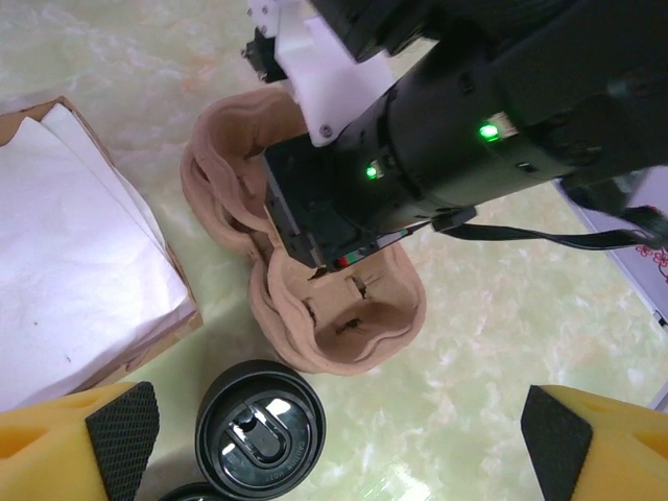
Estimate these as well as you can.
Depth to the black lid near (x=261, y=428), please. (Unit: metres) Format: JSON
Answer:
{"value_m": 0.266}
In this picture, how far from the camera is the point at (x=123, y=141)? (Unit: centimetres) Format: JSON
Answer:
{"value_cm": 37.7}
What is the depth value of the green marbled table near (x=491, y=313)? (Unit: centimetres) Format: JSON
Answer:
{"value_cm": 42.4}
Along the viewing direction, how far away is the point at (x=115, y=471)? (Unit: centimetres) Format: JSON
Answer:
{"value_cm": 8.0}
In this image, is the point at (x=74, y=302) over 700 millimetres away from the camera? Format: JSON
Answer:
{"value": false}
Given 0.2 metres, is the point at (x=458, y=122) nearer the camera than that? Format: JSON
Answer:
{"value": true}
